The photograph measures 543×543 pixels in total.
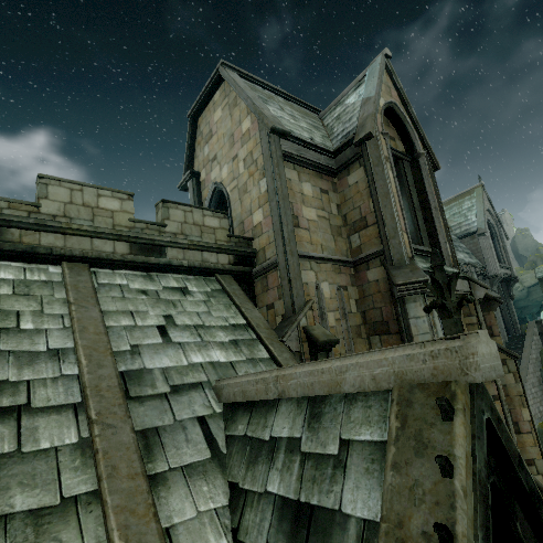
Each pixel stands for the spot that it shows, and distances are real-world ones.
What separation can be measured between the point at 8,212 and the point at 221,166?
313 inches

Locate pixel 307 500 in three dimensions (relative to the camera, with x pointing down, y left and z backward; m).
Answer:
(2.65, -0.42, -3.89)

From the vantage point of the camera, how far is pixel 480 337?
3.15m

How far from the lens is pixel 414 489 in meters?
2.92

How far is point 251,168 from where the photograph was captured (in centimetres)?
1281

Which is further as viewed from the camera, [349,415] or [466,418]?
[349,415]

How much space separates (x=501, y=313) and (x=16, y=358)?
38.1 meters

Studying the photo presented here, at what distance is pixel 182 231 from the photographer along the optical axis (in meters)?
10.9

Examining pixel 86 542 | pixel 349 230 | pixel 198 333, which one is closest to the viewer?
pixel 86 542

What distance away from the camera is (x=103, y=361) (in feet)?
21.0

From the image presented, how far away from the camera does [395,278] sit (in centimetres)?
996

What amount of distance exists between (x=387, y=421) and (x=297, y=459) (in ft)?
4.72

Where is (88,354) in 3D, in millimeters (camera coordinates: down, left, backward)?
(1524, 3302, -6433)

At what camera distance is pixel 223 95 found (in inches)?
587

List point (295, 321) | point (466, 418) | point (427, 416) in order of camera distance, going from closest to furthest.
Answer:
1. point (466, 418)
2. point (427, 416)
3. point (295, 321)

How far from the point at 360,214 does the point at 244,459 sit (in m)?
9.17

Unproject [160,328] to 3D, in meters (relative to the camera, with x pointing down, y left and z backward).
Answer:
(1.30, 2.50, -8.02)

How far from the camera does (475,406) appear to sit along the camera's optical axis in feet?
9.88

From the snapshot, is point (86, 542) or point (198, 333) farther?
point (198, 333)

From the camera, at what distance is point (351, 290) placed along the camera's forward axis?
38.8 feet

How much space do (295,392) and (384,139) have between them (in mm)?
10399

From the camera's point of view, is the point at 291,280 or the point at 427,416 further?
the point at 291,280

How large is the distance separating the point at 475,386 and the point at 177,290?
795 cm
